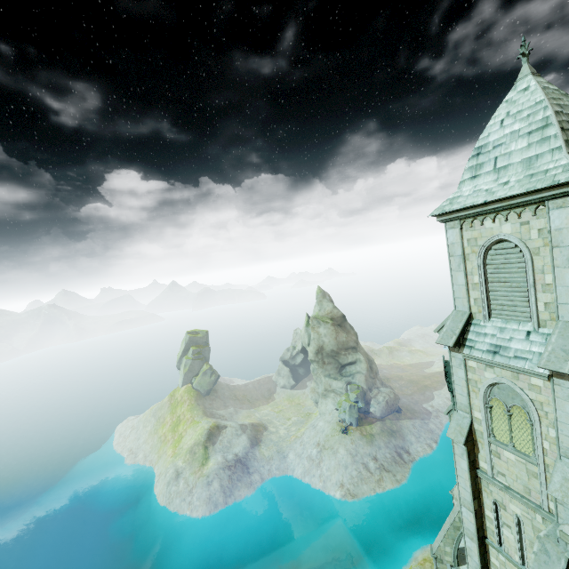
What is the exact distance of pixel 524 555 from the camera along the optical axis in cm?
1241

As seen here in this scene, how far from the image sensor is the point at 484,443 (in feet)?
43.7

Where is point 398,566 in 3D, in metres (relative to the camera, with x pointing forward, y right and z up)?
(37.50, 15.06, -37.21)

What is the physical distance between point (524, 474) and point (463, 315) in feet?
22.4

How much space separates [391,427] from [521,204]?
59.9m

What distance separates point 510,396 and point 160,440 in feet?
255

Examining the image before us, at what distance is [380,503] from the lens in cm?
4778

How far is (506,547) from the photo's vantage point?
13.2m

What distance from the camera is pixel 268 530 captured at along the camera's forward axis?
47656 millimetres

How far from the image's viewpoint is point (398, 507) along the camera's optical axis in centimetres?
4741

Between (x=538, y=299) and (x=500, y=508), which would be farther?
(x=500, y=508)

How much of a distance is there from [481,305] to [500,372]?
2935mm

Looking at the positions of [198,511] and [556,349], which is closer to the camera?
[556,349]

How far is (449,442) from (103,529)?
71.7 metres

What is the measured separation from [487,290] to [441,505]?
5318 centimetres

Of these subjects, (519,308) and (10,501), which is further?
(10,501)

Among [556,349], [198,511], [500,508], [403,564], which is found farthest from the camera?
[198,511]

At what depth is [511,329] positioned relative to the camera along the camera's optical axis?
11875 mm

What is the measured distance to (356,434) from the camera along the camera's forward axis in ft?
185

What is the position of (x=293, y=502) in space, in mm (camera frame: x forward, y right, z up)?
(52250, 1714, -40086)

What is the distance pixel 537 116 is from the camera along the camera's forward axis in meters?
10.9

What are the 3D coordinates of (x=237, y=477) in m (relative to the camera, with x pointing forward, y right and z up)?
(54.88, -9.00, -37.30)

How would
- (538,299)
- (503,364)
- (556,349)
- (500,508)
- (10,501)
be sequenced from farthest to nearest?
(10,501), (500,508), (503,364), (538,299), (556,349)
